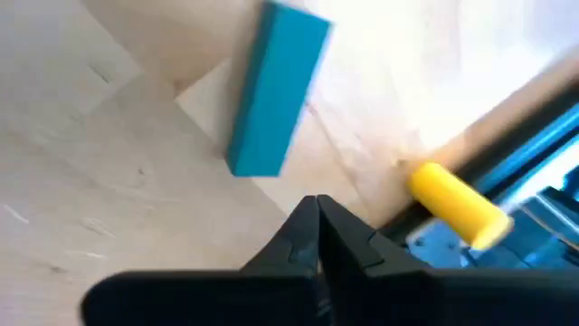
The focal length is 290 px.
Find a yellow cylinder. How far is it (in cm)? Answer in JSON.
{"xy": [456, 207], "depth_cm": 19.0}
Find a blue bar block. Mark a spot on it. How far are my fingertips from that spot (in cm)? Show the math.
Where the fingertips would meet: pixel (317, 211), depth ≈ 10.9 cm
Blue bar block: pixel (276, 86), depth ≈ 12.2 cm
Ahead = object depth - fingertip depth = 12.2 - 10.9 = 1.3 cm
Right of the fingertips ≈ -1.6 cm
Down from the fingertips ≈ -5.0 cm
Distance = √(ahead² + right² + down²) = √(1.3² + (-1.6)² + (-5.0)²) = 5.4 cm
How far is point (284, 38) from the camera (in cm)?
11.2
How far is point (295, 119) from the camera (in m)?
0.134
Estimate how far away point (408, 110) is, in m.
0.180
